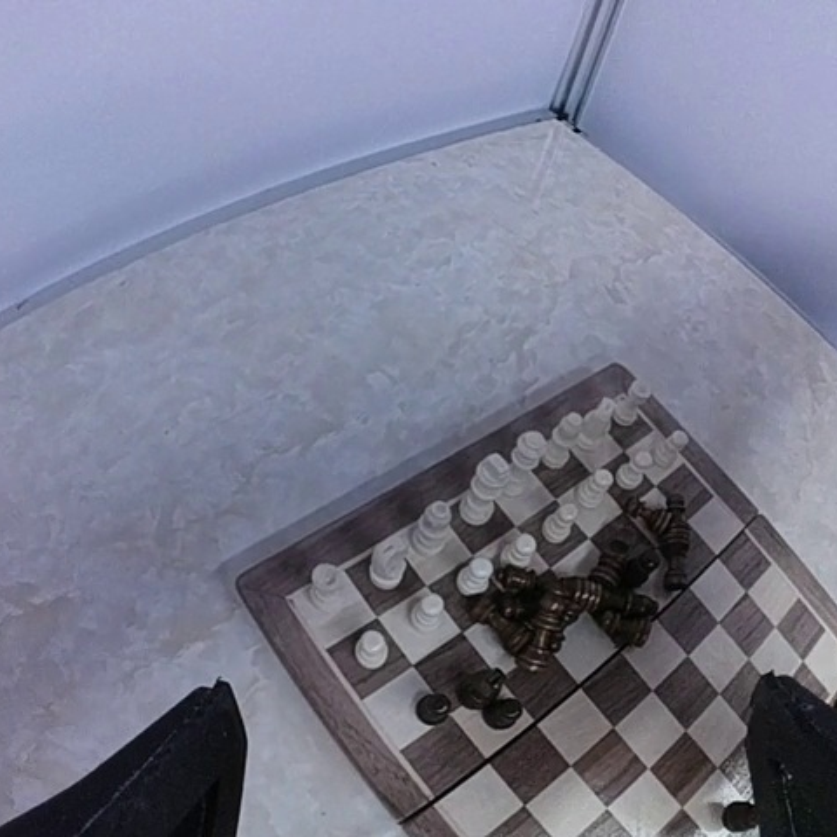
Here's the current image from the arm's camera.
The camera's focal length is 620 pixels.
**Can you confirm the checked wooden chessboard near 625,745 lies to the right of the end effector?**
Yes

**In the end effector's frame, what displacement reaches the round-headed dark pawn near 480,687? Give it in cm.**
0.3 cm left; 13.2 cm down; 11.5 cm forward

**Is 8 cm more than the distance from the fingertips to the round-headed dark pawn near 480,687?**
No

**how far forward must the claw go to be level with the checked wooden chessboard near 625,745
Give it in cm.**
11.5 cm

